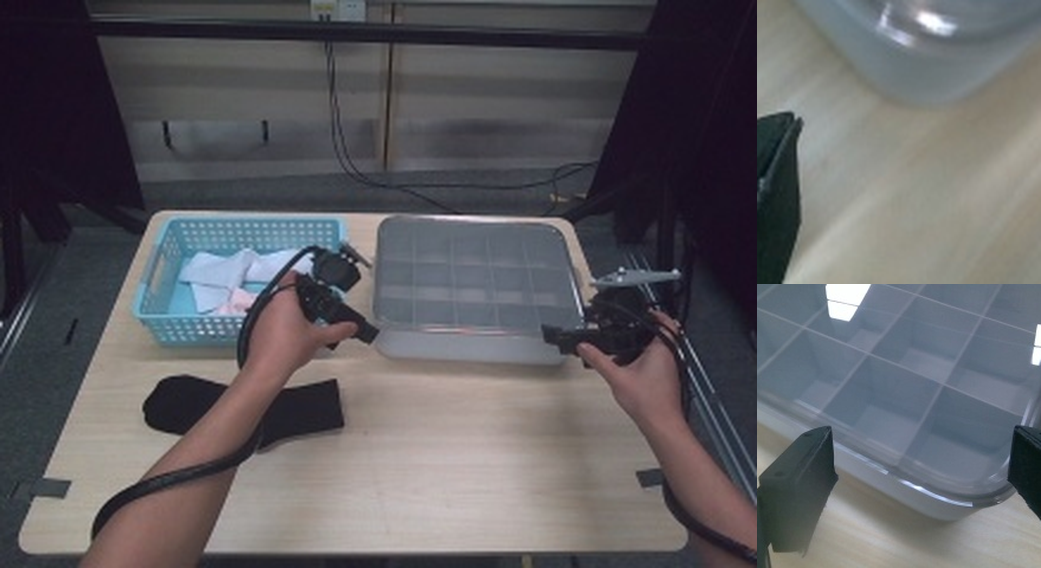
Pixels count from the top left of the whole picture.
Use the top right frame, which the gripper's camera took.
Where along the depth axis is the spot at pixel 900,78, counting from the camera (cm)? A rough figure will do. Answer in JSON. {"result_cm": 19}
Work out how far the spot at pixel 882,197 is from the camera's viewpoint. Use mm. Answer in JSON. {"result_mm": 205}
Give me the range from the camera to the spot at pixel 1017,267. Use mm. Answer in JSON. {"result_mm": 206}
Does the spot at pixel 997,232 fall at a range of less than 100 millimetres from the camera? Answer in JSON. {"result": false}
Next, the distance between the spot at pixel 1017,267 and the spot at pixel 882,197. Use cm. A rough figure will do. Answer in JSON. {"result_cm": 6}
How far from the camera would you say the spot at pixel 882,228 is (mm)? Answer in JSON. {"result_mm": 203}
